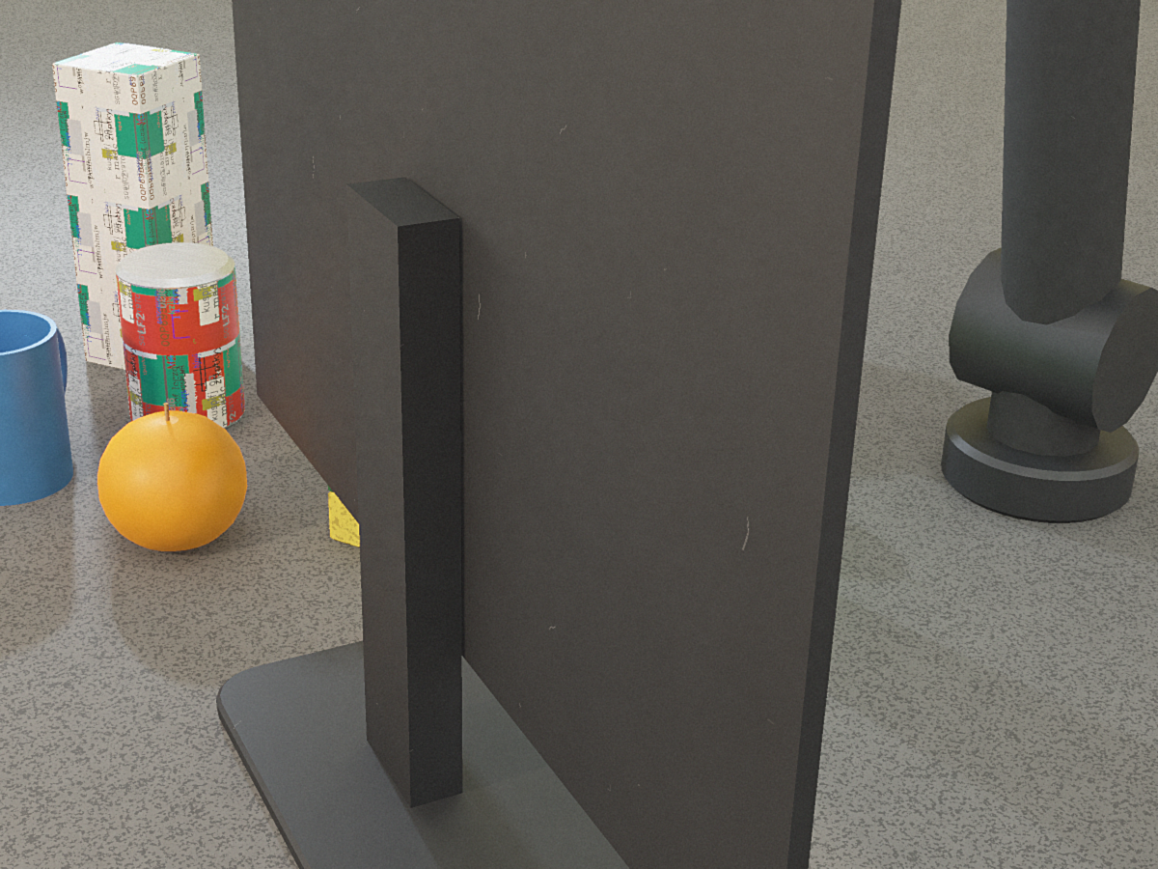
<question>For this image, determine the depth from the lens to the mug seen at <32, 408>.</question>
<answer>approximately 0.992m</answer>
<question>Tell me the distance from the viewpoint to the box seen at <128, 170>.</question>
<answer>approximately 1.116m</answer>
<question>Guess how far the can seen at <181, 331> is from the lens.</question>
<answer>approximately 1.057m</answer>
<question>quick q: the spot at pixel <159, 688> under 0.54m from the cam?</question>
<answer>no</answer>
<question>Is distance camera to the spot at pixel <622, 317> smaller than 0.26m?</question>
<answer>no</answer>
